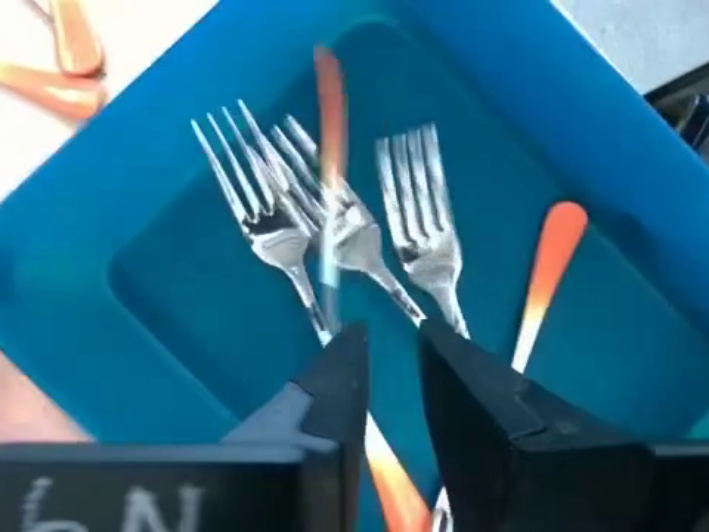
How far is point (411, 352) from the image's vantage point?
20.6 centimetres

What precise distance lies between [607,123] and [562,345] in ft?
0.333

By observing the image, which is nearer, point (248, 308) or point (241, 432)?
point (241, 432)

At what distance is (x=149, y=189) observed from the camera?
18.4cm

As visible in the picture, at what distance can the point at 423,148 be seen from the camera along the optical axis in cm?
21.1

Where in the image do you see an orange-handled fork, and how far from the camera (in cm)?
[327,178], 20.6 cm

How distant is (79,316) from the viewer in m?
0.177

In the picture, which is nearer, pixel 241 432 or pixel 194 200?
pixel 241 432

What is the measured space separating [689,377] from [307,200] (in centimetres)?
19.2

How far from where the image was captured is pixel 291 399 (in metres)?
0.069

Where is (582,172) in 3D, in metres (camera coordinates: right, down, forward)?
(0.091, -0.038, 0.191)

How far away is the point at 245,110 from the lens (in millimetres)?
199

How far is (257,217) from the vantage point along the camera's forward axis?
204 millimetres

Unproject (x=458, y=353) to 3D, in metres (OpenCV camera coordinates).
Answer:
(0.019, 0.016, 0.086)

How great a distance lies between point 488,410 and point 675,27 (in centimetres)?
27.9

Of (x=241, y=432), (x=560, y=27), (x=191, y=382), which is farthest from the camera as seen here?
(x=191, y=382)

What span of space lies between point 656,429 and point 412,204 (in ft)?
0.504

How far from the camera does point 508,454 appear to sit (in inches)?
2.45
